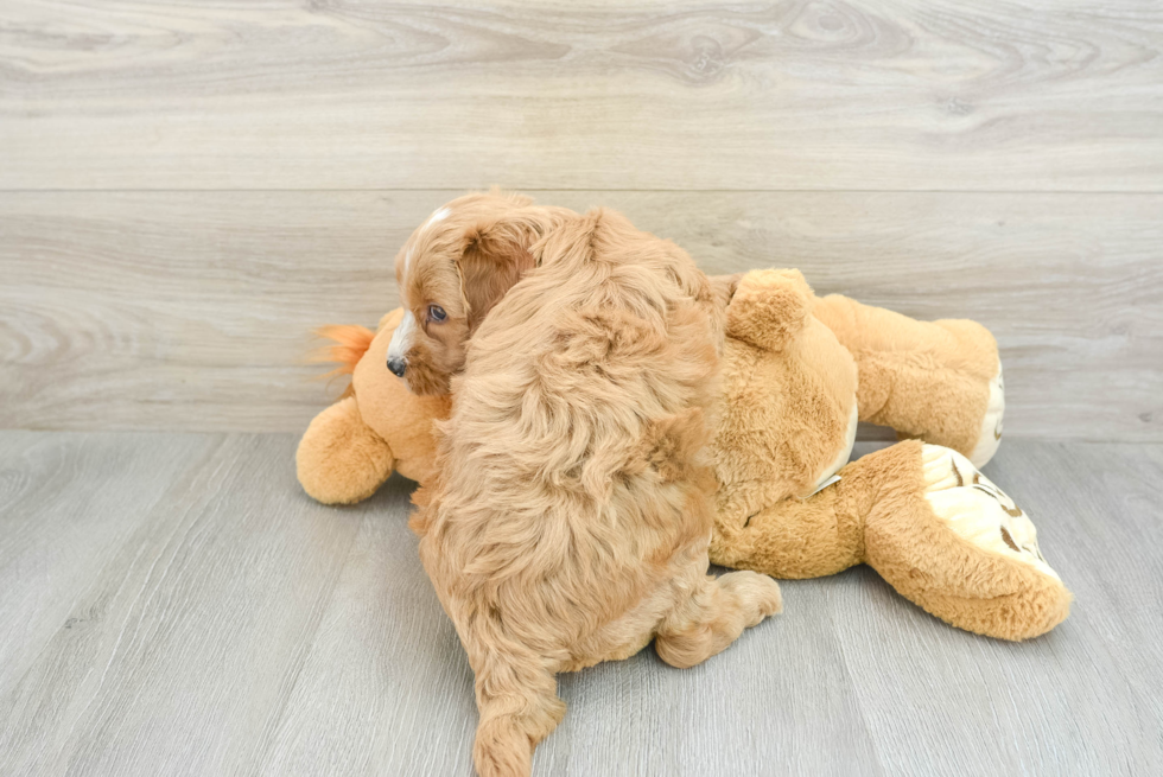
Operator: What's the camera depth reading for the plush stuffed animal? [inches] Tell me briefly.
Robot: The plush stuffed animal sits about 23.9 in away.
